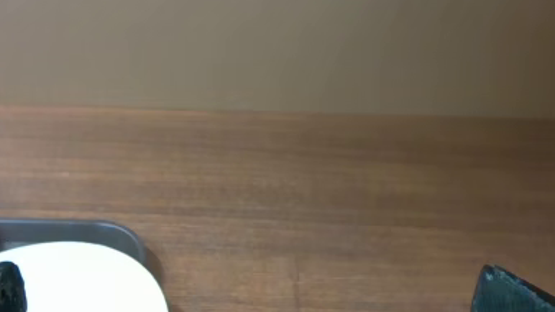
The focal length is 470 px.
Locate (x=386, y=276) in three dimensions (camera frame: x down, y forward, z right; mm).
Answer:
(92, 375, 83)

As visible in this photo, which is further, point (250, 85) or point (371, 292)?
point (250, 85)

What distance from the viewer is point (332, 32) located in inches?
23.25

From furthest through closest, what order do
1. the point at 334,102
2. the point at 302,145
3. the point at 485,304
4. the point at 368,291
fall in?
the point at 334,102 → the point at 302,145 → the point at 368,291 → the point at 485,304

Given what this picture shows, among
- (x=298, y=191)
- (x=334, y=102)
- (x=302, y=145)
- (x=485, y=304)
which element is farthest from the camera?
(x=334, y=102)

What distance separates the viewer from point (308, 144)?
0.561 meters

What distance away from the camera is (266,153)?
0.535m

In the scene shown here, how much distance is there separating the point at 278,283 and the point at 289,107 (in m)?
0.323

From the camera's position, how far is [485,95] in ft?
2.149

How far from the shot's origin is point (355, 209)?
0.452m

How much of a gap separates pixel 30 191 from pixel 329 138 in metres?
0.335

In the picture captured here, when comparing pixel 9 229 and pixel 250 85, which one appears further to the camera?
pixel 250 85

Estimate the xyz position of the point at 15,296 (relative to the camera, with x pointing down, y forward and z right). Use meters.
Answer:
(0.028, 0.090, -0.051)

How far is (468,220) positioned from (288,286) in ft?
0.647

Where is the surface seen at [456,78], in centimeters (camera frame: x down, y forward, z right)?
(-10.6, 63.8, 24.1)

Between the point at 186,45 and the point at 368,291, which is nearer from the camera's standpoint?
the point at 368,291

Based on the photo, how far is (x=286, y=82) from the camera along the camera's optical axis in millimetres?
619

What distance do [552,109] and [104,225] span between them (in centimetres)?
62.0

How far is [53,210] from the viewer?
41.0cm

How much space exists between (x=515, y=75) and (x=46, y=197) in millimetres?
599

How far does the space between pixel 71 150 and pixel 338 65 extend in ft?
1.137

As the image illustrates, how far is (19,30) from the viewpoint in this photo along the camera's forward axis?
1.811ft

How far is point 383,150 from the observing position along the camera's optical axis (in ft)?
1.839
